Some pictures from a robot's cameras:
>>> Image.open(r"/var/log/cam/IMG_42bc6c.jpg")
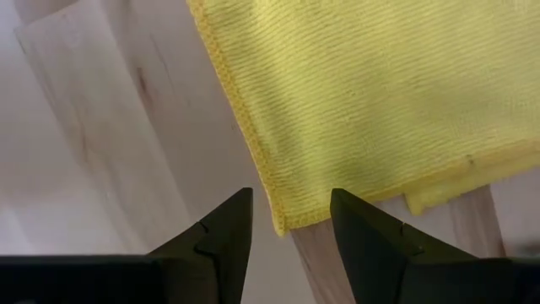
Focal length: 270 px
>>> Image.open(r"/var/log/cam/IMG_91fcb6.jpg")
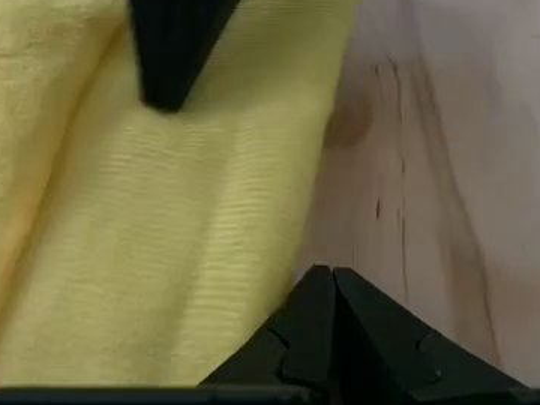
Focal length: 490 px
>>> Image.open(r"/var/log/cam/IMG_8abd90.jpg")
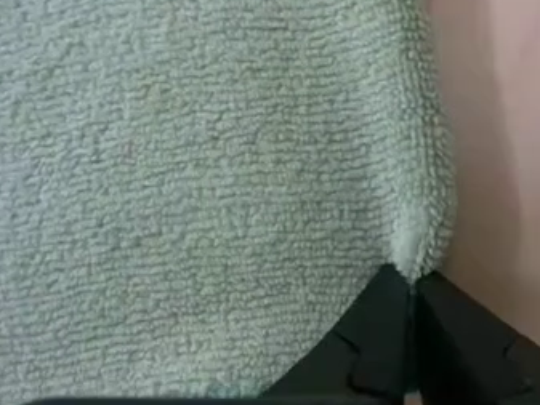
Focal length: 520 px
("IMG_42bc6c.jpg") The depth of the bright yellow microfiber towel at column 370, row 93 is 0.11 m.
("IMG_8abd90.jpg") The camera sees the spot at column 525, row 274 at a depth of 0.10 m.
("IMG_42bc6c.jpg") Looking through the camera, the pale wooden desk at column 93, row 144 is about 0.13 m away.
